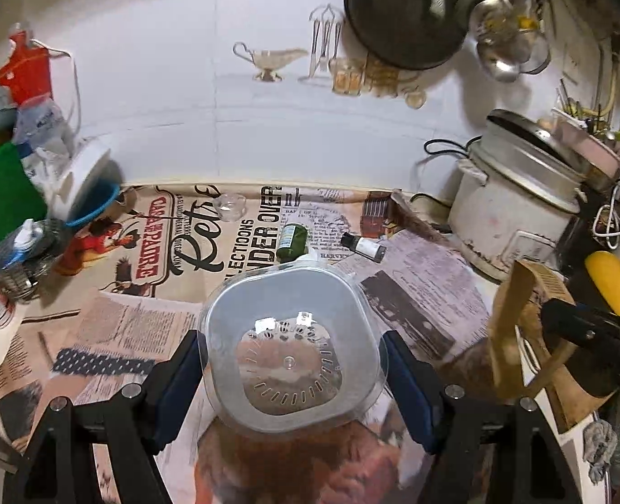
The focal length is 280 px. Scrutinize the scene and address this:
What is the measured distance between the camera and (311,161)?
532 millimetres

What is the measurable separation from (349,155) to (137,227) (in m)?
0.43

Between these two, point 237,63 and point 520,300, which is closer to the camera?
point 520,300

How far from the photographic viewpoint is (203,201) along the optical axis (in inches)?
21.02

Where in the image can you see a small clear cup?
[231,207]

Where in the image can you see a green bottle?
[293, 243]

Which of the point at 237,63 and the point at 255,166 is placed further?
the point at 255,166

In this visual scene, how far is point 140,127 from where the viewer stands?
0.45 meters

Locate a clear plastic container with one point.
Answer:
[293, 315]

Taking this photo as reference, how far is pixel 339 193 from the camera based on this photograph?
557 mm

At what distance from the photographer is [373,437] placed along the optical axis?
235 mm

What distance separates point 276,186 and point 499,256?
439 mm

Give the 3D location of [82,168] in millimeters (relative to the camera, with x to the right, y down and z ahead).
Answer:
(-387, -151, 346)

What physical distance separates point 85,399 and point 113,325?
113 millimetres

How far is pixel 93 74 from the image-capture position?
1.140 feet

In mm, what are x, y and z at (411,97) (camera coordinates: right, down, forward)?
(196, -295, 449)

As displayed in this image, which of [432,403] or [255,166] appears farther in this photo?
[255,166]

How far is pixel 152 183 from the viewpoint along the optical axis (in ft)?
1.71

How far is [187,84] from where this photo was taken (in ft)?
1.34

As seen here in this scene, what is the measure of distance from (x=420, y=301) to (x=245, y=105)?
44.7 cm
